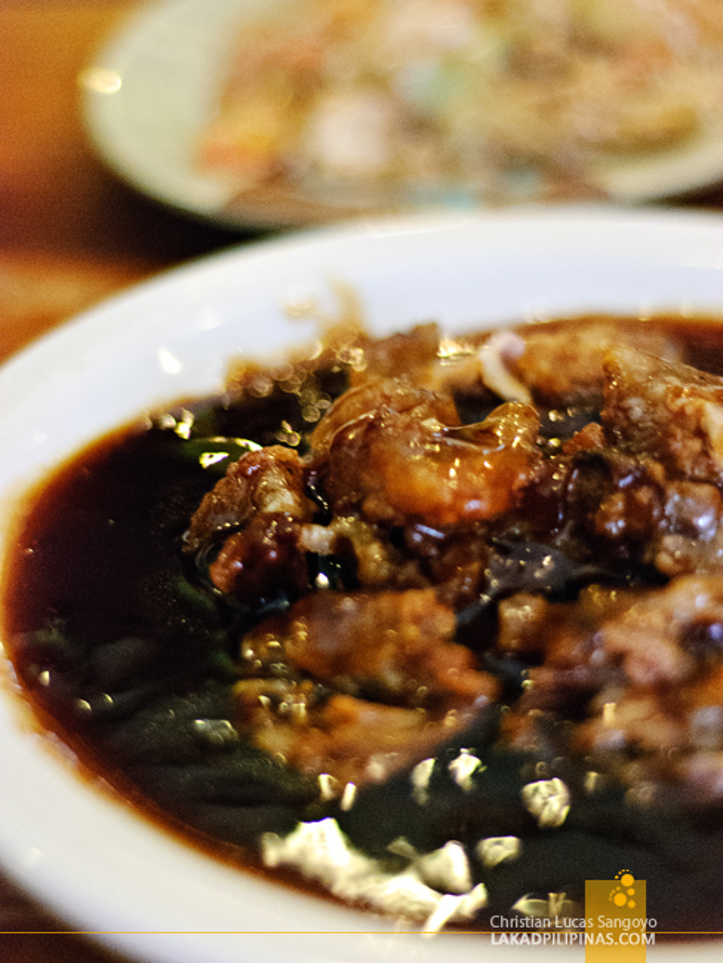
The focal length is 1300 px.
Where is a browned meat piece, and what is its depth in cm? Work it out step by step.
Position in the image: (360, 673)
Edge pixels: (236, 697), (494, 679)
Size in pixels = sqrt((494 - 236)^2 + (697 - 679)^2) = 259 px
Real size: about 5.2 cm
Depth = focal length * real size / size in pixels = 1300 * 5.2 / 259 = 26.1 cm
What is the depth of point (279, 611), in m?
0.281
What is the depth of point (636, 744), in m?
0.250
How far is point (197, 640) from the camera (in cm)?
27.5
